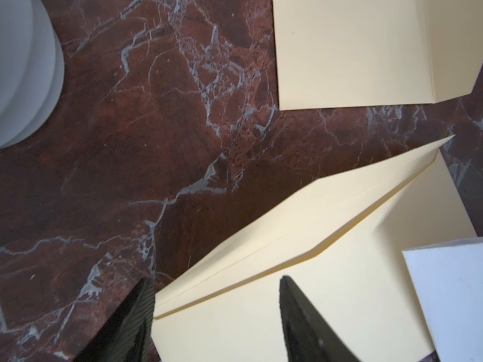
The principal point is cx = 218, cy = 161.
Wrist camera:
Operator: Could you work out the 3D offset from the gripper's fingertips to the cream envelope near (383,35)? Three numbers please, in centimetres, along the camera axes: x right, y down, z forward.
Robot: (11.2, -13.2, 5.6)
